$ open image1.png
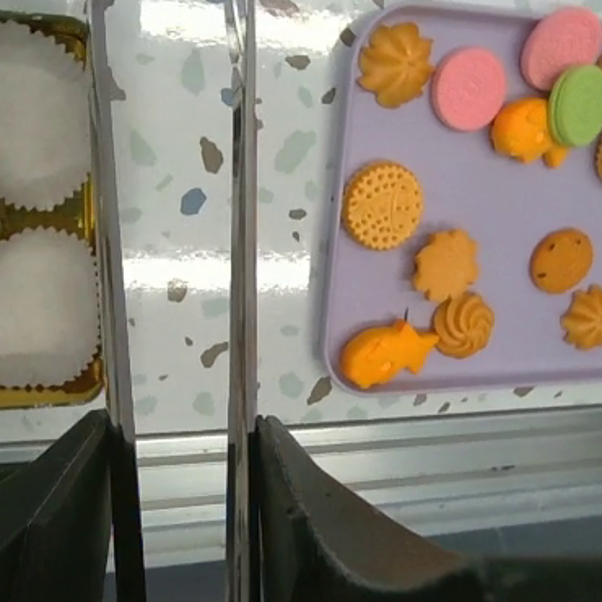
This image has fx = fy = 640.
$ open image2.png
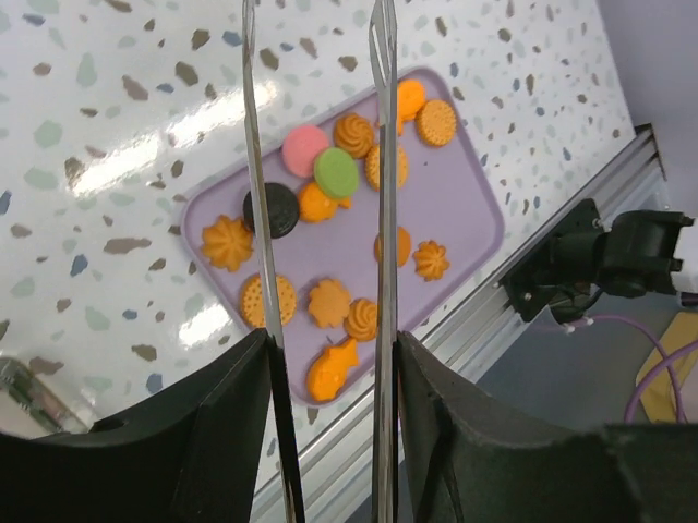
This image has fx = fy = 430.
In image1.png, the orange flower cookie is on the right.
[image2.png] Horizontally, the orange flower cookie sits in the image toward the left.
